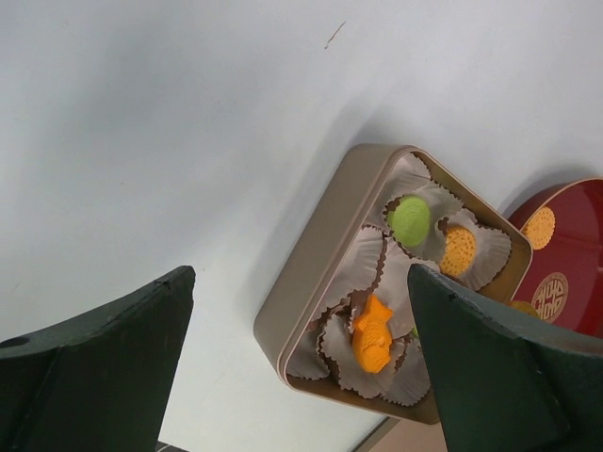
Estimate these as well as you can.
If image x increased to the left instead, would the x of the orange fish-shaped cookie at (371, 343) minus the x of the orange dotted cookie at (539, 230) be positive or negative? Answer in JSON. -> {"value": "positive"}
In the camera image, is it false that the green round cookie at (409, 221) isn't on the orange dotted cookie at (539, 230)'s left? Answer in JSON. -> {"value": "yes"}
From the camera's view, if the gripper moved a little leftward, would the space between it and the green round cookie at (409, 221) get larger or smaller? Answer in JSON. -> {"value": "larger"}
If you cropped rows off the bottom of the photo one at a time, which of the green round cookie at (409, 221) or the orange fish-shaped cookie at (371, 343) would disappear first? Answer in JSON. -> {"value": "the orange fish-shaped cookie"}
